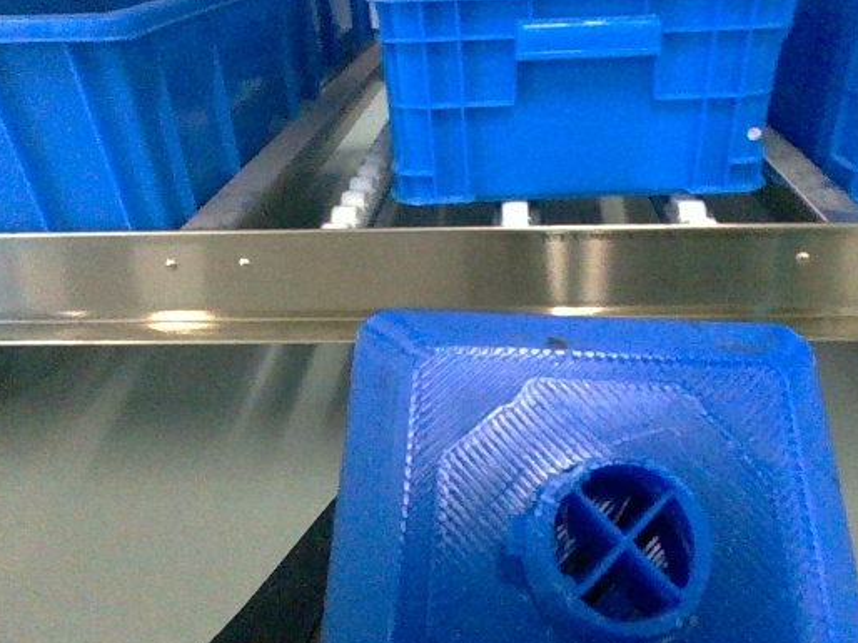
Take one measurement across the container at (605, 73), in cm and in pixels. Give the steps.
Physical size ~ 29.5 cm
Edge pixels: (386, 81), (773, 67)
Apparent size = sqrt((773 - 386)**2 + (81 - 67)**2) = 387 px
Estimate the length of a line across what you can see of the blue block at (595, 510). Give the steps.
Physical size ~ 4.9 cm
Edge pixels: (338, 510), (843, 510)
Apparent size = 843 - 338 = 505 px
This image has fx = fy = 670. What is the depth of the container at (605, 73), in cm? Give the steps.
Distance from the camera = focal length * physical size / apparent size = 670 * 29.5 / 387 = 51.1 cm
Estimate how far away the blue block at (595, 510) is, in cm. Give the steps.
Distance from the camera = focal length * physical size / apparent size = 670 * 4.9 / 505 = 6.5 cm
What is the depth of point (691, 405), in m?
0.065
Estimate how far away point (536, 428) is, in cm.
6.4
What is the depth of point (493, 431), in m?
0.064
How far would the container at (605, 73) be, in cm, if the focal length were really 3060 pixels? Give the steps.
Distance from the camera = focal length * physical size / apparent size = 3060 * 29.5 / 387 = 233.3 cm
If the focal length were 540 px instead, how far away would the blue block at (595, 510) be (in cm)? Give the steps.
Distance from the camera = focal length * physical size / apparent size = 540 * 4.9 / 505 = 5.2 cm
